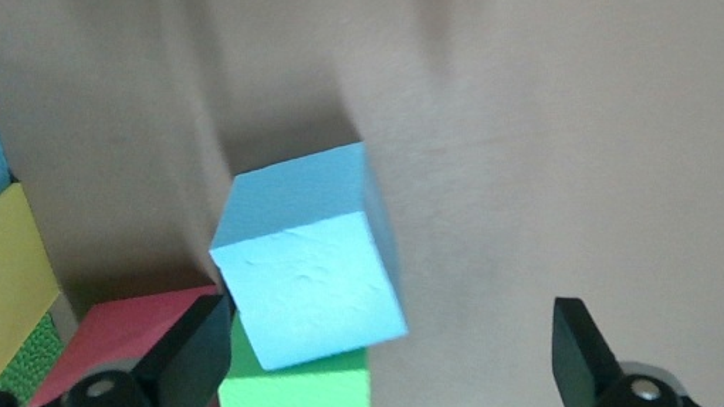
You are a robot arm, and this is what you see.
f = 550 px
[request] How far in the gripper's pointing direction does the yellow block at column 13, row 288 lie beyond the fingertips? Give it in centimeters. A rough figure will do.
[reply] 6 centimeters.
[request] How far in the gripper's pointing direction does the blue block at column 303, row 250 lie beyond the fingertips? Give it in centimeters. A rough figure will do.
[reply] 2 centimeters.
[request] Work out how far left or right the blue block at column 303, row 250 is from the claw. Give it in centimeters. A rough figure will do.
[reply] Left: 3 centimeters.
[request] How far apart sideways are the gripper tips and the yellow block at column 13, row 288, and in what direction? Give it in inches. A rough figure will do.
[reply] Left: 6 inches.
